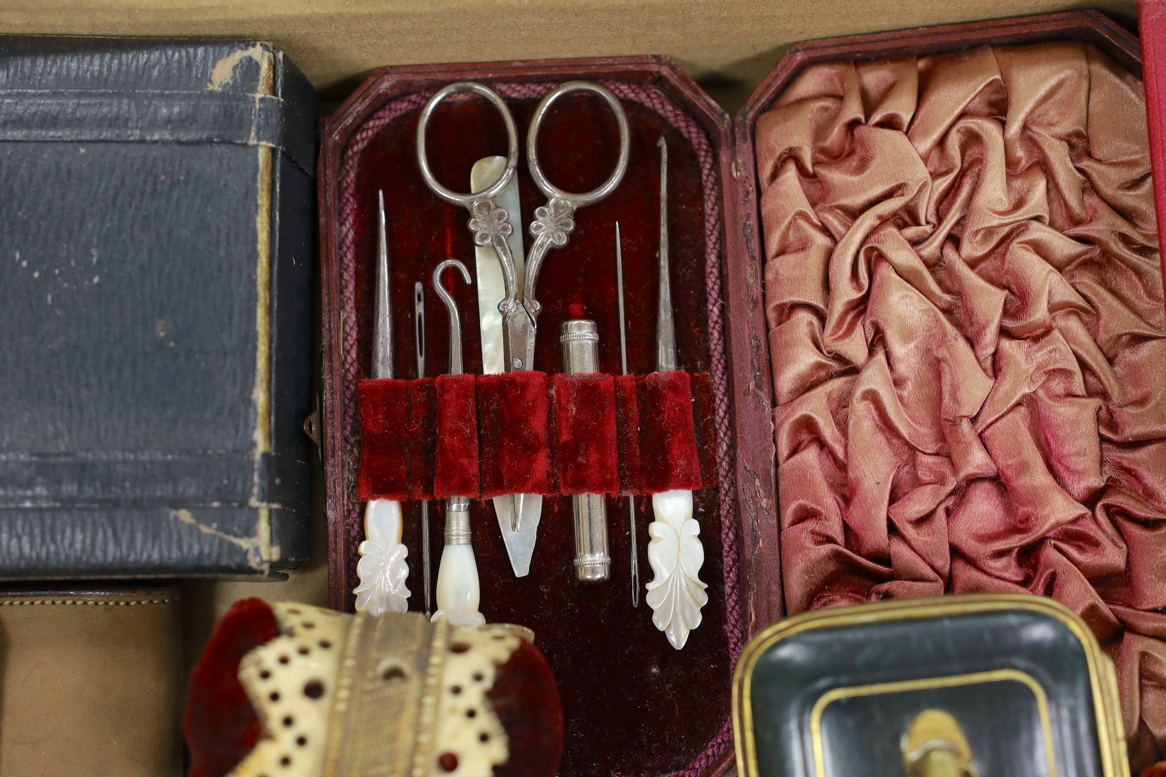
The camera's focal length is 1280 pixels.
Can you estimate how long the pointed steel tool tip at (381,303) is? ~0.042 m
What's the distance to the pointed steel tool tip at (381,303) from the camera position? ~0.294 m
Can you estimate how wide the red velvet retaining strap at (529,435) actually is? ~0.026 m
